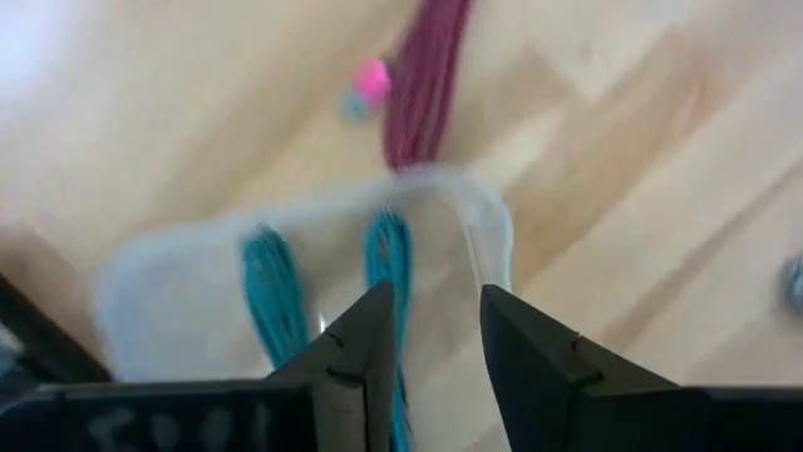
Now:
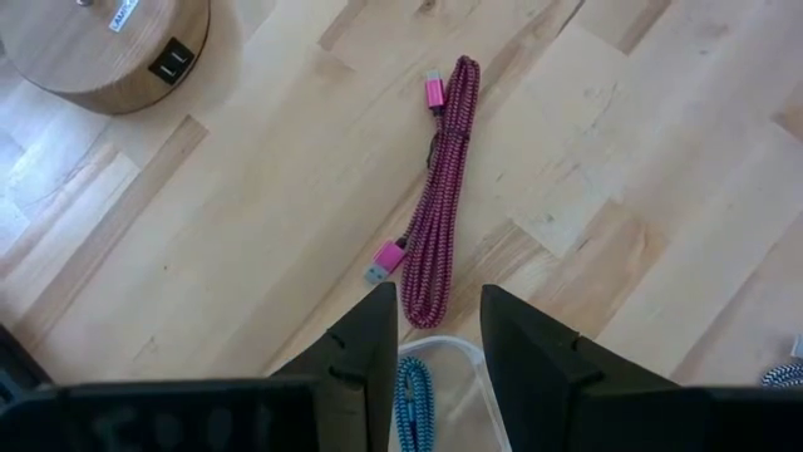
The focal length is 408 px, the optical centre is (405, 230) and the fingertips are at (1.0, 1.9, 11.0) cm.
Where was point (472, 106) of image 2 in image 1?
out of view
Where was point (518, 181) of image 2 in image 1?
out of view
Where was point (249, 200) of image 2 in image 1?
out of view
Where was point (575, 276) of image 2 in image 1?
[606, 126]
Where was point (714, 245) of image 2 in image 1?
[787, 102]
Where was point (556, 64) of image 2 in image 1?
out of view
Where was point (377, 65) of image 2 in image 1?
out of view
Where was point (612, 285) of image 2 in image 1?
[649, 140]
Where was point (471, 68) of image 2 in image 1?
out of view
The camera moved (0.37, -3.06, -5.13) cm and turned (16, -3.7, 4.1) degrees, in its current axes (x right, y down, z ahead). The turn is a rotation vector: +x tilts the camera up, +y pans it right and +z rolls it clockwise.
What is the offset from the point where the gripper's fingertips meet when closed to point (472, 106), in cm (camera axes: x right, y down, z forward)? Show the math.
Match in image 1: out of view, so can't triangulate
Depth ≈ 25.8 cm
Right of the camera = (x - centre x) × depth / focal length = (472 - 405) × 25.8 / 408 = 4.2 cm
Down from the camera = (y - centre y) × depth / focal length = (106 - 230) × 25.8 / 408 = -7.8 cm
Offset = (right, down, depth) - fingertips = (4.2, -7.8, 25.8) - (1.0, 1.9, 11.0) = (3.2, -9.7, 14.8) cm
Would closing now pinch that exact spot? no
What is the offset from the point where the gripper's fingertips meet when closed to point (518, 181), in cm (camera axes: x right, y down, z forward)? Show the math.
Match in image 1: out of view, so can't triangulate
Depth ≈ 25.7 cm
Right of the camera = (x - centre x) × depth / focal length = (518 - 405) × 25.7 / 408 = 7.1 cm
Down from the camera = (y - centre y) × depth / focal length = (181 - 230) × 25.7 / 408 = -3.1 cm
Offset = (right, down, depth) - fingertips = (7.1, -3.1, 25.7) - (1.0, 1.9, 11.0) = (6.1, -5.0, 14.7) cm
Would closing now pinch that exact spot? no
